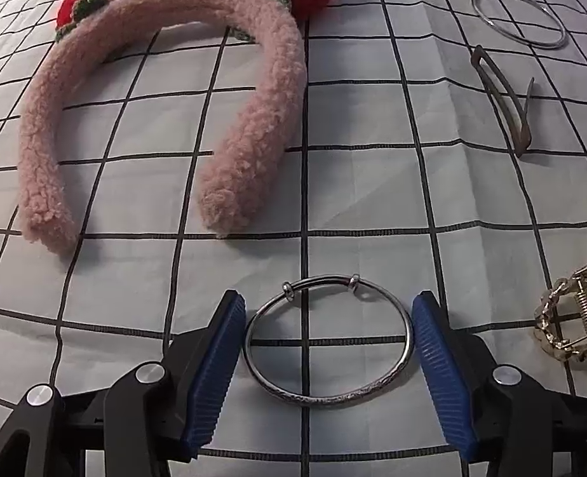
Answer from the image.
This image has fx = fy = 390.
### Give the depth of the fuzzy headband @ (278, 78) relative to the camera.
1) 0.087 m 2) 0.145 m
2)

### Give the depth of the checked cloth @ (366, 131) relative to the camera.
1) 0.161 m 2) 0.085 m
1)

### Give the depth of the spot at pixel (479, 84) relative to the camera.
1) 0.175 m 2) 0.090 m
1)

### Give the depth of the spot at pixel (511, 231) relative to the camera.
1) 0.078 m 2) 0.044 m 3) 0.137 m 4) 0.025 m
3)

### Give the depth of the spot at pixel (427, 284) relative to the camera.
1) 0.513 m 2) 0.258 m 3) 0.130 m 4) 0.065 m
3)

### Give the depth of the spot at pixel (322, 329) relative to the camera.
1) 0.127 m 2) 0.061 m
1)

